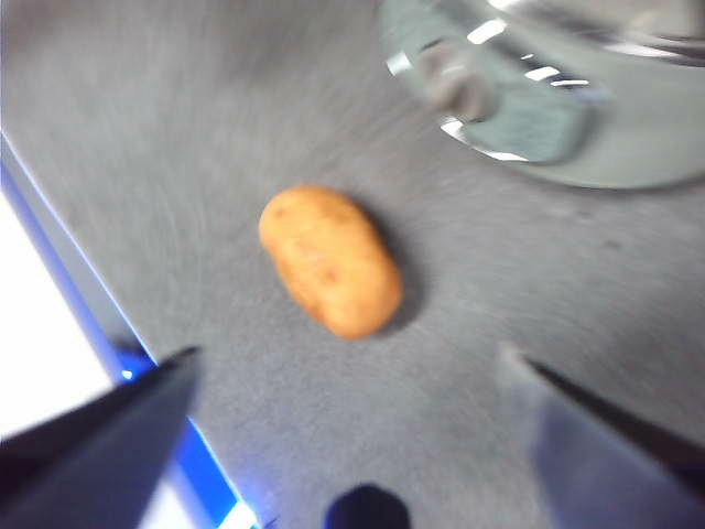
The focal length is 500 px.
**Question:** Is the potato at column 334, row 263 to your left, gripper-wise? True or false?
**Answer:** True.

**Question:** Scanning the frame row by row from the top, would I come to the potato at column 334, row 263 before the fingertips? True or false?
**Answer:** True.

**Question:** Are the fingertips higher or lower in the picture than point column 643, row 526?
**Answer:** Higher.

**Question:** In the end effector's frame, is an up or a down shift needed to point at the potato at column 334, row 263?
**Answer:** down

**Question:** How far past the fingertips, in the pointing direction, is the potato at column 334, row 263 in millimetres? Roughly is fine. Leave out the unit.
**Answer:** 142

